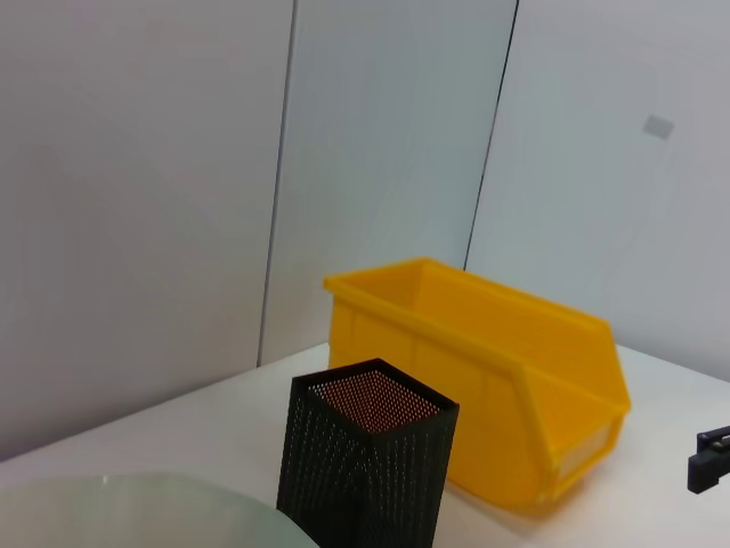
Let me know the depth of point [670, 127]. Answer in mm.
Around 812 millimetres
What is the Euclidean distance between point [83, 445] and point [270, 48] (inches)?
Around 13.4 inches
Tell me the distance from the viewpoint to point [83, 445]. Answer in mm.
Around 512 millimetres
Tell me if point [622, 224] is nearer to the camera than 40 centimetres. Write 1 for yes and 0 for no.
0
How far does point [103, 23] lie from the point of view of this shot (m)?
Around 0.454 metres
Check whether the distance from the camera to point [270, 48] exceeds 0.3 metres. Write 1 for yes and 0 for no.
1
